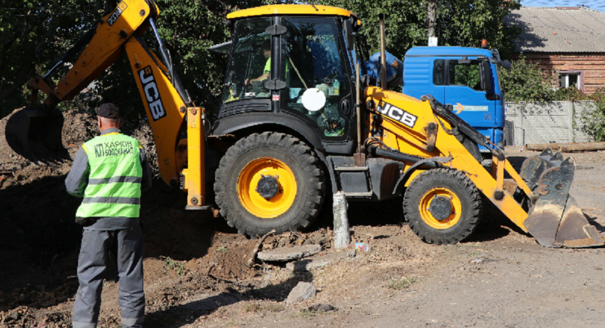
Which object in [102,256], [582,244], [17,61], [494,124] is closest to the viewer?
[102,256]

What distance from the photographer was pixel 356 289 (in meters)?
5.66

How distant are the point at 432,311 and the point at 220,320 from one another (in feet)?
5.86

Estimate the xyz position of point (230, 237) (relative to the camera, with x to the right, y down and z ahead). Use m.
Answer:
(-0.96, 0.99, 7.71)

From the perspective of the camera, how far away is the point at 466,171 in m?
7.08

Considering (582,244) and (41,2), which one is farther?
(41,2)

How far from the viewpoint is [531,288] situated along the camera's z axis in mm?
5234

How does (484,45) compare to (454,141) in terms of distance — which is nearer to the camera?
(454,141)

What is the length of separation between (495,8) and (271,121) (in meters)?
15.6

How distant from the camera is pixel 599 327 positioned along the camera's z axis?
417 centimetres

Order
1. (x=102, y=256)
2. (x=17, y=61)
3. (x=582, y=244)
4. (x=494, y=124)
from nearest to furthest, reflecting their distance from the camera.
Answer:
(x=102, y=256) < (x=582, y=244) < (x=494, y=124) < (x=17, y=61)

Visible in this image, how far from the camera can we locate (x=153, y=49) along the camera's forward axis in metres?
9.71

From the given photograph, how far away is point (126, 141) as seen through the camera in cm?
462

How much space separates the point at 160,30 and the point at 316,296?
6.33 metres

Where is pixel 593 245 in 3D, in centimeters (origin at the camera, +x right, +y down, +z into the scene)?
(331, 93, 652)

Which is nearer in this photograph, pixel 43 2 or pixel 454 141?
pixel 454 141

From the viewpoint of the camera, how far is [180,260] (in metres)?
7.09

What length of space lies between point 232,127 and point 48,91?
3003 millimetres

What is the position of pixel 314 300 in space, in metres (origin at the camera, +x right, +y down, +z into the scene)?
(0.11, 1.29, 5.41)

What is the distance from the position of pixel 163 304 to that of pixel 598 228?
582 centimetres

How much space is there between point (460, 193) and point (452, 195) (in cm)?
13

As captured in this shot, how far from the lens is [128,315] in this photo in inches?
177

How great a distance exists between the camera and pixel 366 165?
23.9 feet
